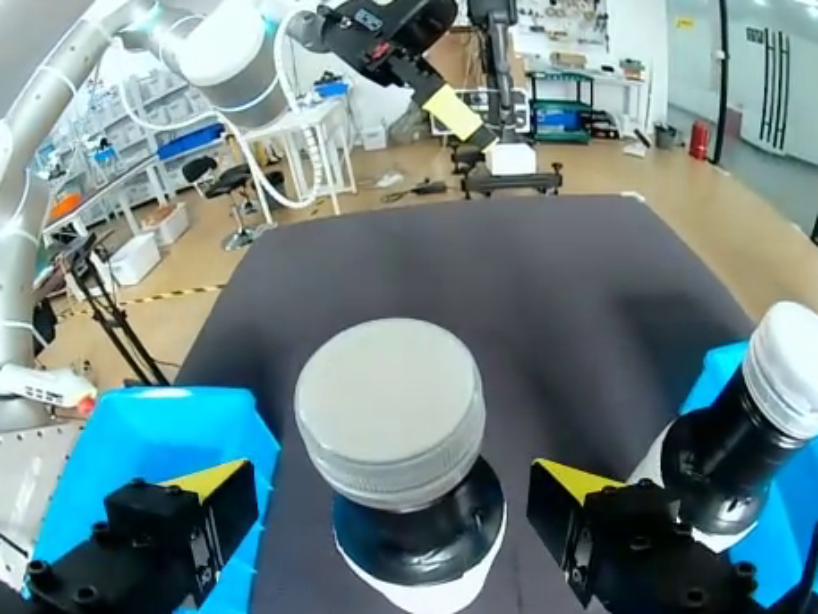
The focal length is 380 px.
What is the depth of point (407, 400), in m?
0.070
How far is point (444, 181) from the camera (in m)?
2.608
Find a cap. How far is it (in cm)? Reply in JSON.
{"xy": [387, 398], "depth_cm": 7.1}
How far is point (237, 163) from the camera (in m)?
2.851
